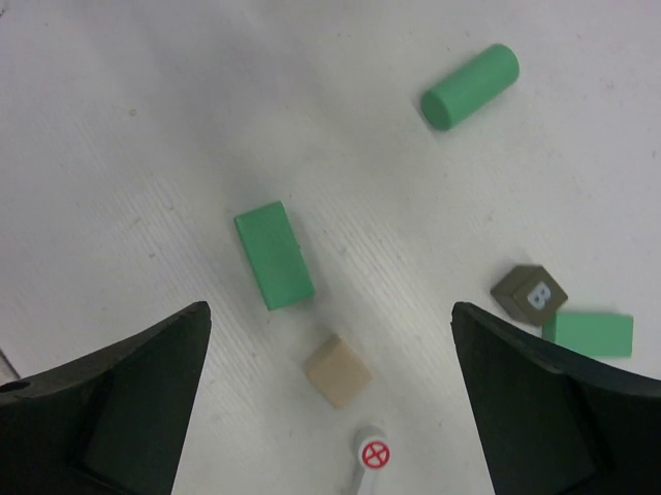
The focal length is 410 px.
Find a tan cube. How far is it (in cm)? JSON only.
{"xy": [336, 370], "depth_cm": 25.8}
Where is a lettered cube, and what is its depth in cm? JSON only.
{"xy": [529, 293], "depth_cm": 25.3}
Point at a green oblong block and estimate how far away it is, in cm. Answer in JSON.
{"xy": [485, 76], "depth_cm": 25.6}
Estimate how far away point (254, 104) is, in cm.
26.7
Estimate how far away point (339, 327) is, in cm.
26.8
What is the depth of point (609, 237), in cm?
29.1
